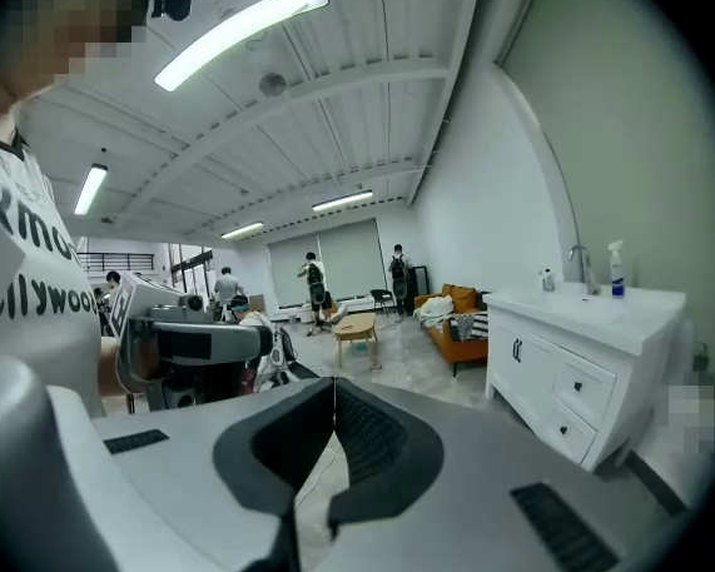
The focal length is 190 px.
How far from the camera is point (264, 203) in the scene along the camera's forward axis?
3.252 metres

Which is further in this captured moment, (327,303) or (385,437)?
(327,303)

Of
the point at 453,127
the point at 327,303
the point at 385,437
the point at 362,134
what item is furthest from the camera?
the point at 327,303

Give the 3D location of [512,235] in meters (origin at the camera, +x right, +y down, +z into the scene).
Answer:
(1.308, -0.416, 1.348)

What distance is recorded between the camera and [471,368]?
1.650 metres

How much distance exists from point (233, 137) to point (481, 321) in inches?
113.31

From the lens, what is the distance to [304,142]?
6.670 ft

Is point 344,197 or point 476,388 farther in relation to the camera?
point 344,197

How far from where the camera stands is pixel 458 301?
7.329 feet

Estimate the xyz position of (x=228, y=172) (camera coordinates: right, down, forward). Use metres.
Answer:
(-1.813, -1.659, 2.113)

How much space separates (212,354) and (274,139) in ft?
8.722

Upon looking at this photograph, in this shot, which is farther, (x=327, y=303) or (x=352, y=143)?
(x=327, y=303)

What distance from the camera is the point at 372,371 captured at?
1958mm

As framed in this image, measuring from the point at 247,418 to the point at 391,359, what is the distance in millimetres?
2316

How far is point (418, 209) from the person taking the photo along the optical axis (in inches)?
165.69

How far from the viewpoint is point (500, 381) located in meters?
1.026

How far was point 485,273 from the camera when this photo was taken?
192.4 centimetres

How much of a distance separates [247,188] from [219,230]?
152.1cm

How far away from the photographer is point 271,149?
1991mm

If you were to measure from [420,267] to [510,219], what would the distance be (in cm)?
316.7

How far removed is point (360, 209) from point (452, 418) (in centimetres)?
517.1

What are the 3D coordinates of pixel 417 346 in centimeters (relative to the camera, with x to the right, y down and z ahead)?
(81.8, 80.7, 245.9)

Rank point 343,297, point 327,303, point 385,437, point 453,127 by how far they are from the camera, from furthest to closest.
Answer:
point 343,297, point 327,303, point 453,127, point 385,437
